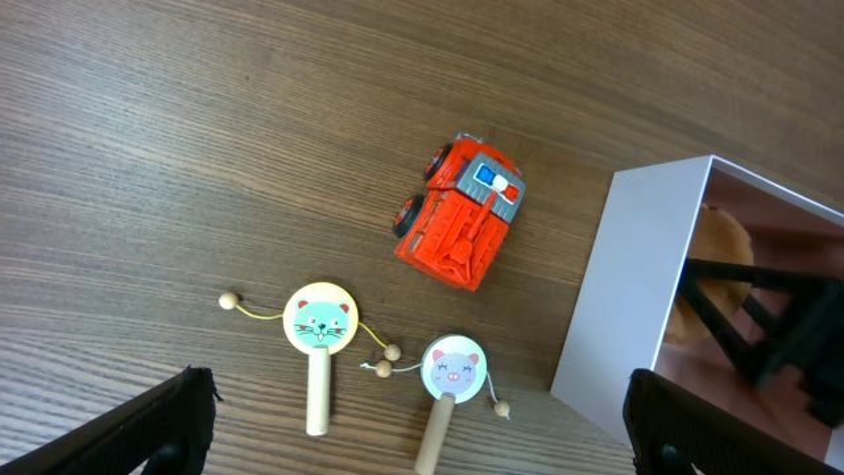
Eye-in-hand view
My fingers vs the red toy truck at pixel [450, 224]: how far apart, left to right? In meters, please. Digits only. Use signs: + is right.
0.017

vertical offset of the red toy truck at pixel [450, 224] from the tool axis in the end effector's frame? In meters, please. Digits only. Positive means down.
0.031

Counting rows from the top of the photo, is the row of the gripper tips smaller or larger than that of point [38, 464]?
smaller

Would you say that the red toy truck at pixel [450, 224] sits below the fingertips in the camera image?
no

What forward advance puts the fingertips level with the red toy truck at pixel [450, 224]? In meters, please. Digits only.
0.158

